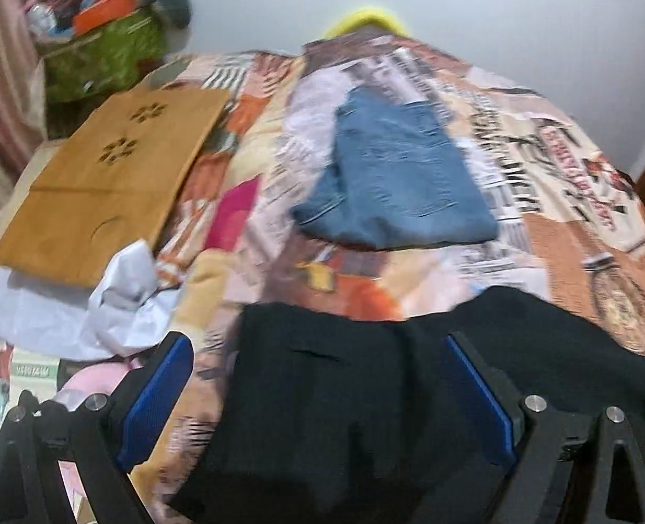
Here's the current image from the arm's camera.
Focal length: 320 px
Tell me which of the point at [332, 398] and the point at [432, 24] is more distant from the lens. Format: JSON

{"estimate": "point at [432, 24]"}

Give the depth of the point at [519, 270] relative to the camera. Report lengths in m. Format: JSON

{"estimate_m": 0.30}

Quick one: the point at [439, 495] or the point at [538, 410], which is farther out from the camera? Format: JSON

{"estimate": "point at [439, 495]"}

Find the depth of the point at [146, 219]. Report lengths in m. Format: JSON

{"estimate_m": 0.39}

How far is it from the point at [159, 476] over to the point at [146, 219]? Report lengths in m. Format: JSON

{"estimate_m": 0.33}

How far away does the point at [159, 476] sit from the point where this was shot? Report lengths in m. Format: JSON

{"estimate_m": 0.16}

Distance of the point at [519, 270] relative to the point at [432, 24]? Report lengths in m. Format: JSON

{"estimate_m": 1.37}

Find the distance between the point at [538, 410] and the point at [332, 398]. Report lengths in m. Format: JSON

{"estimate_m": 0.17}

